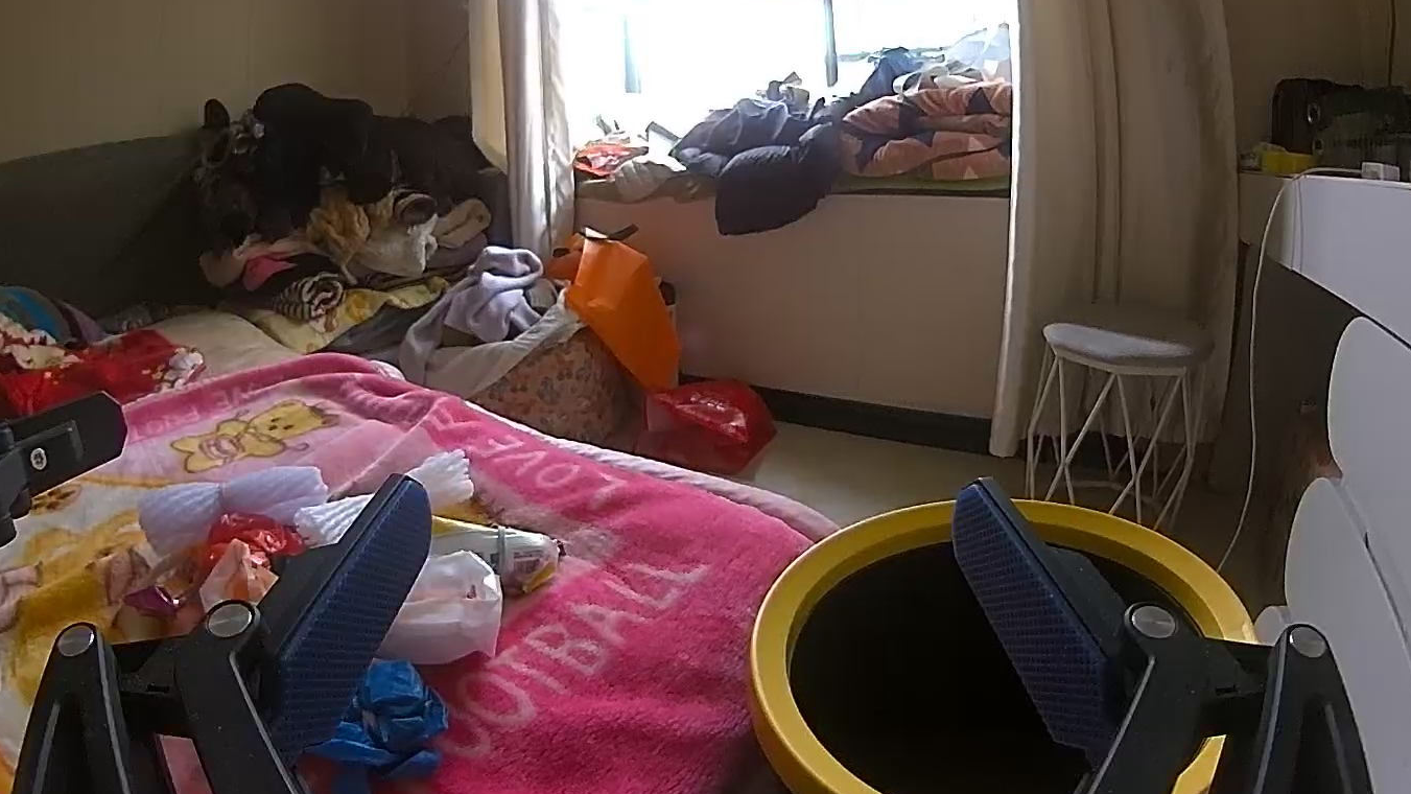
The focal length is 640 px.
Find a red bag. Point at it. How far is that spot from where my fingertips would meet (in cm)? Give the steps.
Where the fingertips would meet: at (700, 483), depth ≈ 12.9 cm
Red bag: at (707, 424), depth ≈ 159.9 cm
Ahead = object depth - fingertip depth = 159.9 - 12.9 = 147.0 cm
Right of the fingertips ≈ 3.1 cm
Down from the fingertips ≈ 26.0 cm
Distance = √(ahead² + right² + down²) = √(147.0² + 3.1² + 26.0²) = 149.3 cm
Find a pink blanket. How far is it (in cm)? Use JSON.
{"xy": [603, 726], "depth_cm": 25.5}
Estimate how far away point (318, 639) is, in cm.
7.0
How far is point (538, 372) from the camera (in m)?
1.57
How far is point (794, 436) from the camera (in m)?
1.73
